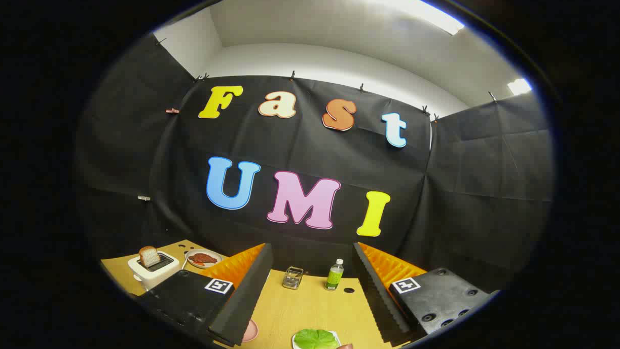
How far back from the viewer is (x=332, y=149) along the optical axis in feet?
2.902

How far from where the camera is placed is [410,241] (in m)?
0.808

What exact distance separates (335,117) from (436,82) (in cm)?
157.1

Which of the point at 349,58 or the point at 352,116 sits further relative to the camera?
the point at 349,58

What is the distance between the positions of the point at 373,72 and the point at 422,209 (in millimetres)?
1325

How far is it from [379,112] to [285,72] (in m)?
0.798

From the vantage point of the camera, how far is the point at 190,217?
2.599ft

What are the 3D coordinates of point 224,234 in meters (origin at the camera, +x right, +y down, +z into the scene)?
(-0.486, 0.382, 0.790)

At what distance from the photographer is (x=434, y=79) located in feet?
3.836

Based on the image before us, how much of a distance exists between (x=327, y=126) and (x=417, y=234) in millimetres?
934

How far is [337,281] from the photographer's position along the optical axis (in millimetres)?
580

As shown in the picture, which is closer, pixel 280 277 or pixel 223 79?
pixel 280 277

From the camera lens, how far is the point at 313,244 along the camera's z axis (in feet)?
2.646

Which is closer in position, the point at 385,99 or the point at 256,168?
the point at 256,168

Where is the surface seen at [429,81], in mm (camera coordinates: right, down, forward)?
(1303, -1202, 1194)

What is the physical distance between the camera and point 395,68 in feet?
3.869

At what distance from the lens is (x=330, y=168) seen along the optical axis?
86.9 cm

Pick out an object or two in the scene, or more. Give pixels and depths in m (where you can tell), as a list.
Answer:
- small white tray [296,347]
- counter [311,306]
- little metal holder [293,277]: 0.577 m
- green bottle [334,275]: 0.581 m
- white toaster [153,271]
